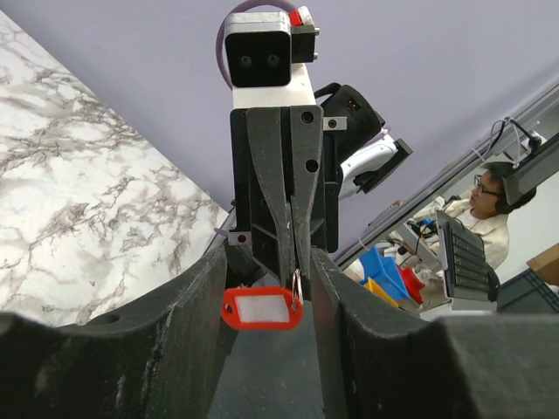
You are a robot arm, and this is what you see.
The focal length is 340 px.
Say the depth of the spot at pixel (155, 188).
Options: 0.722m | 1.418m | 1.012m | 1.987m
0.722m
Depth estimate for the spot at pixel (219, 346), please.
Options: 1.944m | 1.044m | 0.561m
0.561m
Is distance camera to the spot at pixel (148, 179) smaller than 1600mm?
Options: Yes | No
Yes
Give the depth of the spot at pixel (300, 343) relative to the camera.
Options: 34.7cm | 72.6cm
72.6cm
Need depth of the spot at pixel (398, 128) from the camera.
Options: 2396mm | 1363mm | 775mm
775mm
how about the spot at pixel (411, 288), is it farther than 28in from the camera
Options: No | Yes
Yes
